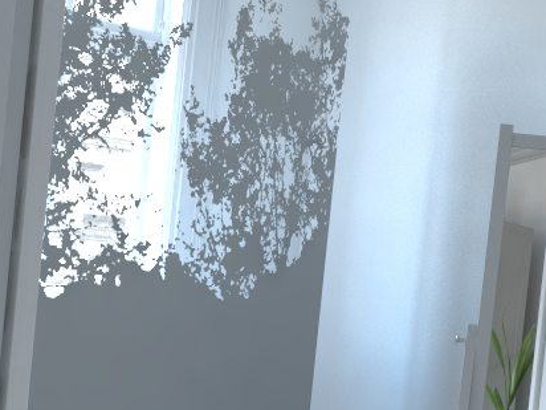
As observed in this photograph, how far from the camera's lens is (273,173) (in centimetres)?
453

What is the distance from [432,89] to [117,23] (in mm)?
1293

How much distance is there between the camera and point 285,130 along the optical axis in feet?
15.0

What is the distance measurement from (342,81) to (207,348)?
150cm

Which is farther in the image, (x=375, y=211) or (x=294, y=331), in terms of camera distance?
(x=375, y=211)

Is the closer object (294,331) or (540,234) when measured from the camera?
(540,234)

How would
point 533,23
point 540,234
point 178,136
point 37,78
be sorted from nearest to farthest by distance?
point 37,78, point 540,234, point 533,23, point 178,136

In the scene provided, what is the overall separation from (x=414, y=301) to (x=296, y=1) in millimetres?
1447

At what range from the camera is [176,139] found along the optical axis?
4869 mm

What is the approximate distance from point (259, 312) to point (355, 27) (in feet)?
4.75

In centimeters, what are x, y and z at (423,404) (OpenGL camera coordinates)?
(61, -81, -475)

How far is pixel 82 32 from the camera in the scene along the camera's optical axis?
395 centimetres

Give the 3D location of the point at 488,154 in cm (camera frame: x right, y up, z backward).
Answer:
(85, 20, -462)

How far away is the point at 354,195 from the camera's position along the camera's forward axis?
5143mm

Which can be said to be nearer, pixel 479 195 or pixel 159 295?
pixel 159 295

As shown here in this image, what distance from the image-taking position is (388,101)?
16.5 ft

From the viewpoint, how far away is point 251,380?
14.8 feet

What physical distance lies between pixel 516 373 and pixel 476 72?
1.70 meters

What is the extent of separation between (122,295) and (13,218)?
7.50 feet

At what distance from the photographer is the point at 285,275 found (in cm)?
461

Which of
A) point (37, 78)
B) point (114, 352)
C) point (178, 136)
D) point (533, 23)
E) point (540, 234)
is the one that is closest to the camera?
point (37, 78)

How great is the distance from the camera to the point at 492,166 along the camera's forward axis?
4601 millimetres

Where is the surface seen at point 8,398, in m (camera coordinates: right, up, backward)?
(-0.40, -0.29, -1.80)
